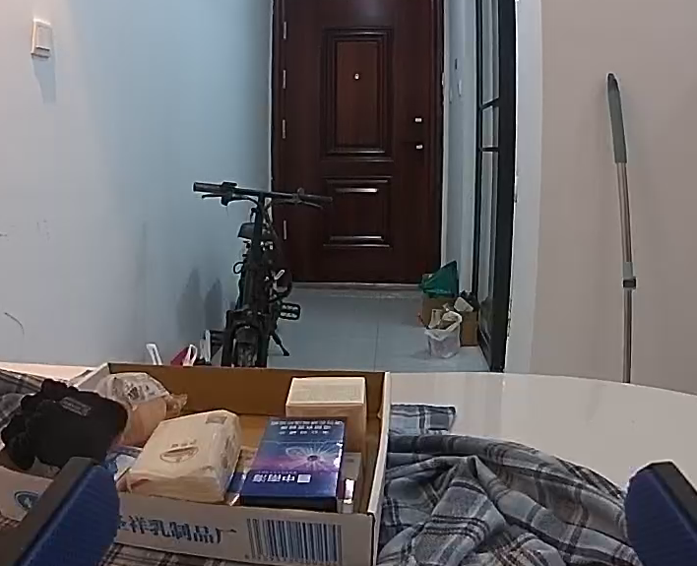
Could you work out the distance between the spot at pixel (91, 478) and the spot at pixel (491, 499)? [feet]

I'd say 0.9 feet.

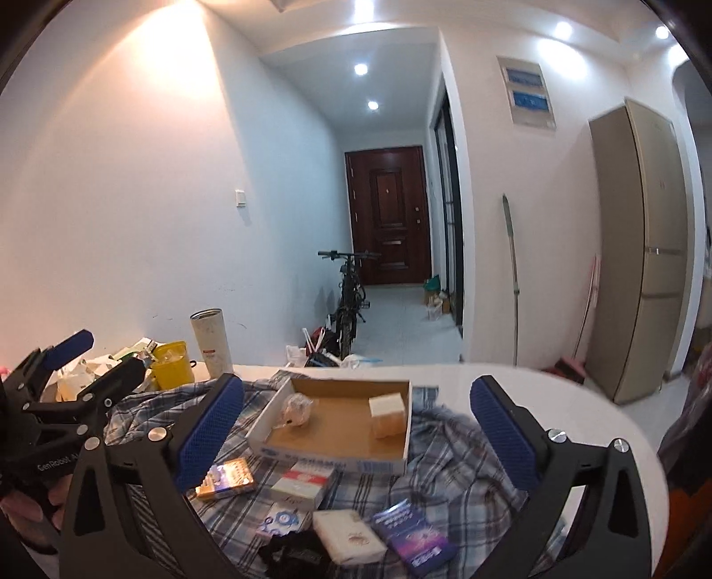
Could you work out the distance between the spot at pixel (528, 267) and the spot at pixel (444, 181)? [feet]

I'd say 5.8 feet.

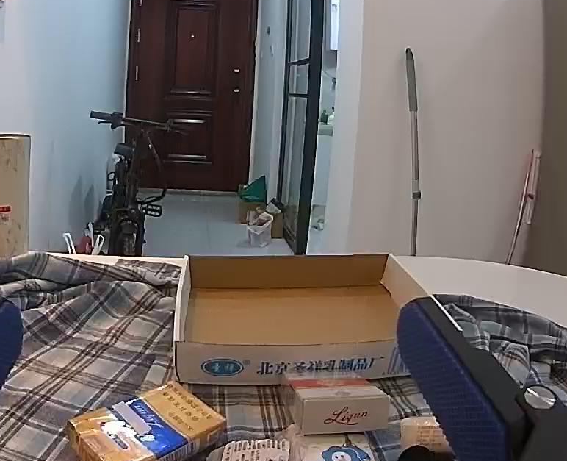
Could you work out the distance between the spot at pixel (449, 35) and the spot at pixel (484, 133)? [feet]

I'd say 1.4 feet.

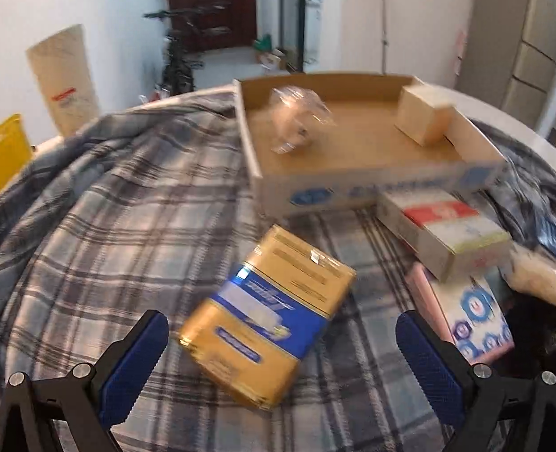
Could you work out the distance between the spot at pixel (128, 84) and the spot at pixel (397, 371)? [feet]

I'd say 6.5 feet.

